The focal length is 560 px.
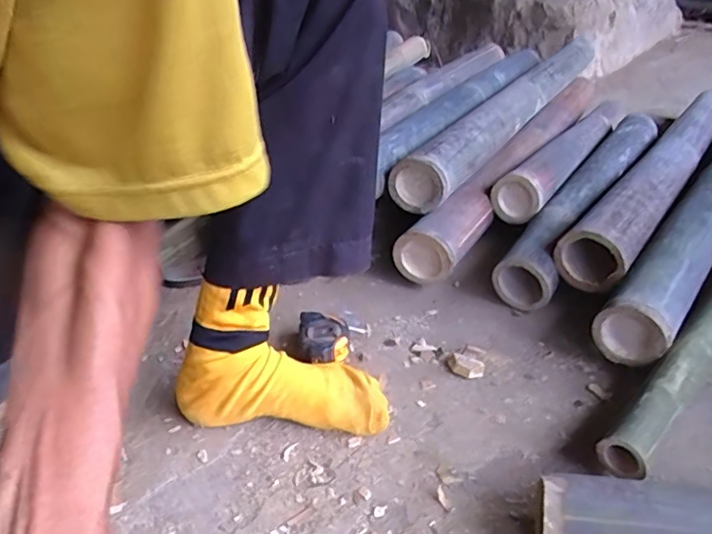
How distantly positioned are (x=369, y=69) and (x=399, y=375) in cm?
33.1

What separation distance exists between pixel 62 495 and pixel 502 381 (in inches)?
17.72

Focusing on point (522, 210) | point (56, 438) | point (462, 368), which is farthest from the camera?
point (522, 210)

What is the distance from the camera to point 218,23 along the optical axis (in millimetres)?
240

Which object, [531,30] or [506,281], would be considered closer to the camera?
[506,281]

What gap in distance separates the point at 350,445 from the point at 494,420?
0.146 metres

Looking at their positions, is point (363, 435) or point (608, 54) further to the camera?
point (608, 54)

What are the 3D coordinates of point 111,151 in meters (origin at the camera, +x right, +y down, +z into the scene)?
(-0.117, -0.055, 0.275)

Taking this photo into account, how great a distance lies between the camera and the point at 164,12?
0.745 ft

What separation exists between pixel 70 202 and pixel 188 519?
31.3 cm

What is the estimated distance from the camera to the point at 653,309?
533 millimetres

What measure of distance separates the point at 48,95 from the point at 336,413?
0.385 meters

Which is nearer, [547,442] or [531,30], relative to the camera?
[547,442]

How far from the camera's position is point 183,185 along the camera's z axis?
282mm

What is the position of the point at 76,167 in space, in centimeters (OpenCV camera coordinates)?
(-14.1, -5.1, 29.2)

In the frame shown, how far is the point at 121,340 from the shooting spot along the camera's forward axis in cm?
29.2

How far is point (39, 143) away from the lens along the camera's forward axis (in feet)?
0.938

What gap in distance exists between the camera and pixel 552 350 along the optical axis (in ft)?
2.036

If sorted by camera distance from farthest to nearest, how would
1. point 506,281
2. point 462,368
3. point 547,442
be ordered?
point 506,281 → point 462,368 → point 547,442

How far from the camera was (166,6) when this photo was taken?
0.226m

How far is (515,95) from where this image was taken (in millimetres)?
1025

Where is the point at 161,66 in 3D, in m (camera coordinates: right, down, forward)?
(-0.082, -0.085, 0.242)

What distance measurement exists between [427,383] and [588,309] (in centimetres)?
21.6
